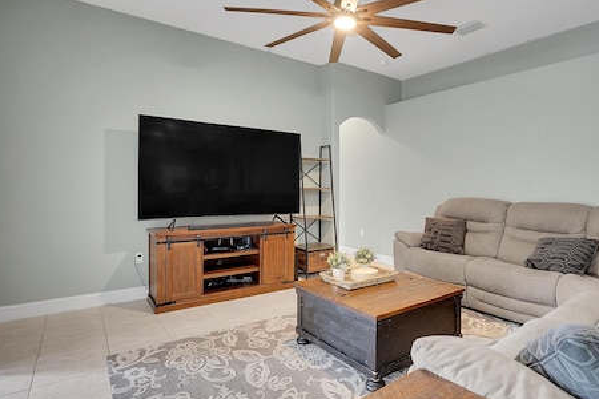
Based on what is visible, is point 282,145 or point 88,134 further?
point 282,145

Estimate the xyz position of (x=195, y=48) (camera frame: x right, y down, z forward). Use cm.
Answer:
(-114, -170, 425)

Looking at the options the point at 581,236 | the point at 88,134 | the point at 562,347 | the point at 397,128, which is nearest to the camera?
the point at 562,347

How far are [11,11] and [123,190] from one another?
1765 millimetres

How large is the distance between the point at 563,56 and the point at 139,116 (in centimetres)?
451

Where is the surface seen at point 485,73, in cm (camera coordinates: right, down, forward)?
(242, -163, 445)

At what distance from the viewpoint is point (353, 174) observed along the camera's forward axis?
20.7 feet

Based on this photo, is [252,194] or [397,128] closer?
[252,194]

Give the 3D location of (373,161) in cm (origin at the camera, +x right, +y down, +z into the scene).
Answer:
(124, -63, 593)

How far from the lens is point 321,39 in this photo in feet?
13.8

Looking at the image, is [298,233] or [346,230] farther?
[346,230]

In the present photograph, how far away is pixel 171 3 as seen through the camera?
3572 millimetres

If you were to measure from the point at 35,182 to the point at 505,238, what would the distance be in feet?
14.9

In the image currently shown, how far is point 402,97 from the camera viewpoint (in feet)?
18.9

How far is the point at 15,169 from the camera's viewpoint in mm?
3553

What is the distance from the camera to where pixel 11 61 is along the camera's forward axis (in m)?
3.50

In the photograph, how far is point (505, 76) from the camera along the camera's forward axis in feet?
13.2

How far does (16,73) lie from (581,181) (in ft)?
17.7

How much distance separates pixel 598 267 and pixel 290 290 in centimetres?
303

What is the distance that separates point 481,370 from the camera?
3.26 ft

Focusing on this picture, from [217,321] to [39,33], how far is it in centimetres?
302

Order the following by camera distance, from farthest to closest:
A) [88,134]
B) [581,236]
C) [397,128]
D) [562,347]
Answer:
[397,128] > [88,134] > [581,236] > [562,347]

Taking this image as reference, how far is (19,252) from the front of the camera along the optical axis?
359 cm
